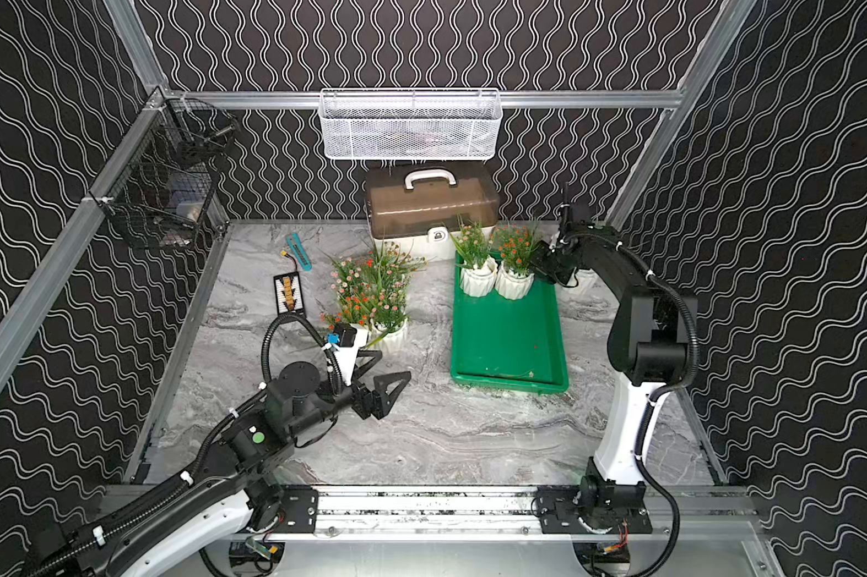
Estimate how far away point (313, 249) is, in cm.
116.7
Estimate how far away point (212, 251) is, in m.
1.218
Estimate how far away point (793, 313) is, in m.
0.680
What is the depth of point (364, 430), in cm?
85.5
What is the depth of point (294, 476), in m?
0.803
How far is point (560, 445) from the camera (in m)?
0.836
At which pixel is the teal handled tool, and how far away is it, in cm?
(305, 259), 112.8 cm
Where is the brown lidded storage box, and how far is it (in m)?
(418, 206), 0.968 m
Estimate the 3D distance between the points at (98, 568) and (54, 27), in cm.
76.8
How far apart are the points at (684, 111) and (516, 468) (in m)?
0.881
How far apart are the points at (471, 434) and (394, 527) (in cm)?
22.8
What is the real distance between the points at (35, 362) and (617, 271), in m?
0.905
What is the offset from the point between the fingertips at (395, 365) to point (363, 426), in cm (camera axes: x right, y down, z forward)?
-6.7, 16.0, 13.7
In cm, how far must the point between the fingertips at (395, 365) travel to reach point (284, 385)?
22.5
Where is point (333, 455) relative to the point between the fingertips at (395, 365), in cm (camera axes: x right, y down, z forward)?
-12.6, 20.7, 10.6
